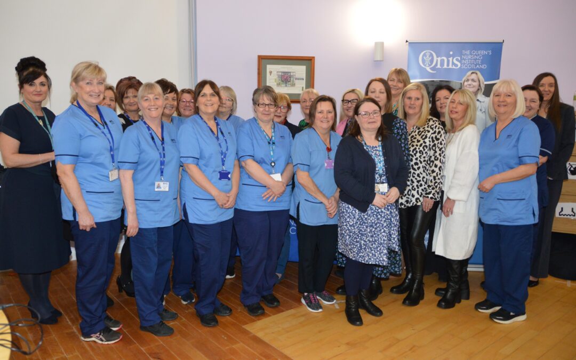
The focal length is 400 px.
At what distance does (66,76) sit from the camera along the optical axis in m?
4.46

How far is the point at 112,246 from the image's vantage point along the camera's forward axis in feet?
8.66

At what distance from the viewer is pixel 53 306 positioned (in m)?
3.02

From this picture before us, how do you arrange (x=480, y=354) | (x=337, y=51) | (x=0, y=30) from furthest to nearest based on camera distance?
(x=337, y=51), (x=0, y=30), (x=480, y=354)

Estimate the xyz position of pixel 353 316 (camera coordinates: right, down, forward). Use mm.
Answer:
(485, 1001, 2932)

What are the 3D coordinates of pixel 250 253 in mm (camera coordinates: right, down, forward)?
(-286, 556, 3033)

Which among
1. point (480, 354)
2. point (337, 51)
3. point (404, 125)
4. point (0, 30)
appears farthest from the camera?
point (337, 51)

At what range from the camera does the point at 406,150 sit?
2.99 meters

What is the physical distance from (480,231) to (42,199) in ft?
12.3

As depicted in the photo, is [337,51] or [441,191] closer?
[441,191]

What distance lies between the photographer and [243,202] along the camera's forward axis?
2975 mm

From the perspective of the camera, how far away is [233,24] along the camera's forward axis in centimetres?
514

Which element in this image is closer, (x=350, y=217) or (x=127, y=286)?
(x=350, y=217)

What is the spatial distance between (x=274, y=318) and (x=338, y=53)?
377cm

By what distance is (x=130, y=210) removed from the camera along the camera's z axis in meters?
2.50

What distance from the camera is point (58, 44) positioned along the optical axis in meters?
4.39

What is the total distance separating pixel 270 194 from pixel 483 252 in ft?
5.84

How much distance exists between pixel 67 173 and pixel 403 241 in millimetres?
2524

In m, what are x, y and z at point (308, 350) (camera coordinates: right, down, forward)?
(0.13, 1.10, 2.57)

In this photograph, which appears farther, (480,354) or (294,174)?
(294,174)

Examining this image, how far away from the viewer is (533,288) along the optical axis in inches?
147

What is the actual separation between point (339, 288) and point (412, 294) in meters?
0.62

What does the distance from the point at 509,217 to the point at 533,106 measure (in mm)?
1158
